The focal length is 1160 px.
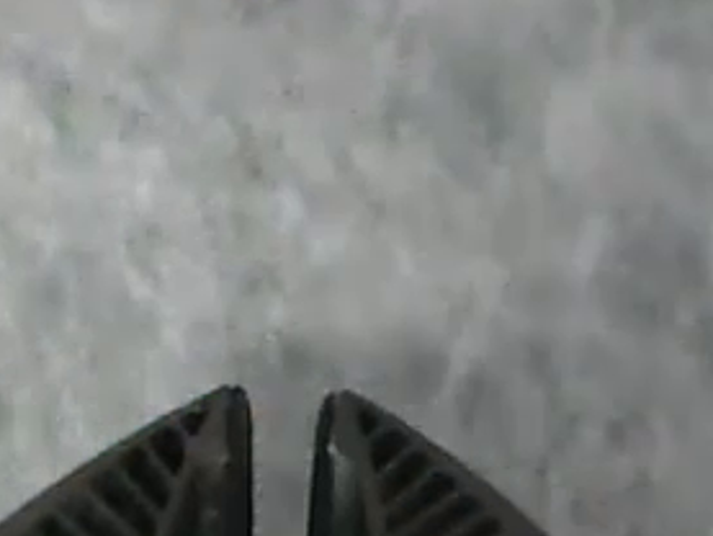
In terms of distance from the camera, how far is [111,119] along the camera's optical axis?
0.459ft

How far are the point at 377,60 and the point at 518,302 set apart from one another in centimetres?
3.6

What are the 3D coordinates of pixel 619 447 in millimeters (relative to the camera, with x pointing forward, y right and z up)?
(148, 33, -23)

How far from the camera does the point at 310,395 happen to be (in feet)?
0.462

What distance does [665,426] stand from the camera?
0.489 ft

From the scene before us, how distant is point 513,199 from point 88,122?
2.12 inches

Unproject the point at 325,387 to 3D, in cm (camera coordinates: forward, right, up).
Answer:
(14.1, -0.4, -1.5)

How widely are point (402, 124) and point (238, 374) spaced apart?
1.48 inches

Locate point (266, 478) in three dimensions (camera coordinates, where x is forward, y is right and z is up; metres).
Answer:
(0.139, -0.011, -0.025)

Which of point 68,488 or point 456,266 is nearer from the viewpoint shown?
point 68,488

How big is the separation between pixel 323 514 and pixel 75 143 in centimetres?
5.4

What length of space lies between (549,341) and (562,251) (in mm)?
12

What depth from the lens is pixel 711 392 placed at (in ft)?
0.495

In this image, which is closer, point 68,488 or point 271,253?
point 68,488

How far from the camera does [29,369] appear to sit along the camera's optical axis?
0.135 m

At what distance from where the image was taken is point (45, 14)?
14.0cm

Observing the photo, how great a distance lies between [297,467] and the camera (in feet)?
0.458

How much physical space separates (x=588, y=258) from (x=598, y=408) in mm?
19

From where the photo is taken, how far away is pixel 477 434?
0.144 m

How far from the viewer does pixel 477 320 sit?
0.146 meters
